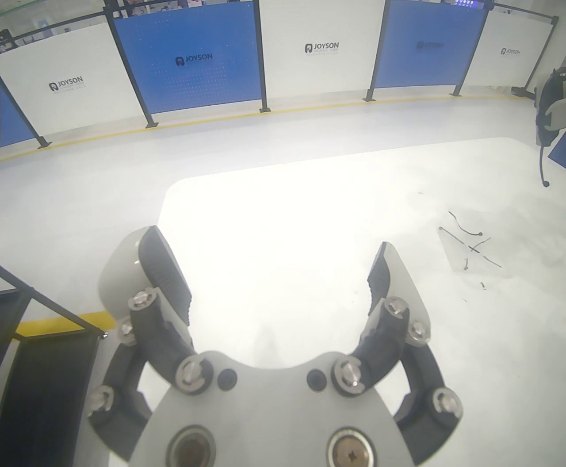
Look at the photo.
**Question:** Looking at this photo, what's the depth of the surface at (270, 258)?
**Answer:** About 13.4in

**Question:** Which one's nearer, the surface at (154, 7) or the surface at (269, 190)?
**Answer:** The surface at (269, 190)

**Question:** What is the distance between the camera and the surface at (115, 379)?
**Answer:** About 2.7in

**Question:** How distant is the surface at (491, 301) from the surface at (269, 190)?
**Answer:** About 16.0in

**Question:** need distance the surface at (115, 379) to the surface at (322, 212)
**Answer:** About 14.8in

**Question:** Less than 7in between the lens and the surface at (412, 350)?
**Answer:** Yes

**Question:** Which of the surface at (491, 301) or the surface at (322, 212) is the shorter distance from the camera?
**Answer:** The surface at (491, 301)

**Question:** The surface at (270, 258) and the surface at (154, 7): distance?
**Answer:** About 120.0in

